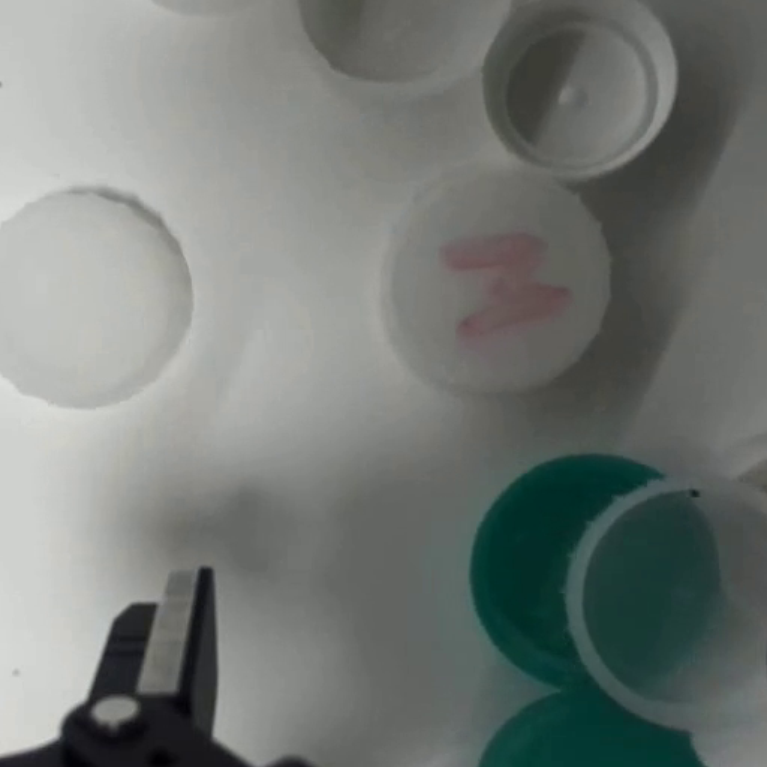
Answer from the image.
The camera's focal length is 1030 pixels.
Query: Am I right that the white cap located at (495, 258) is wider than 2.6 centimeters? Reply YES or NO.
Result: YES
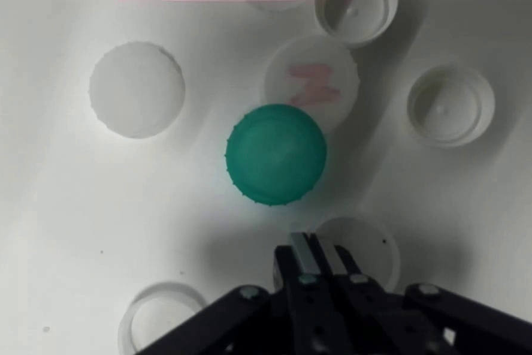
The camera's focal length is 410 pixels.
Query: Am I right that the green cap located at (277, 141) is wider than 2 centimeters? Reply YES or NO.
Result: YES
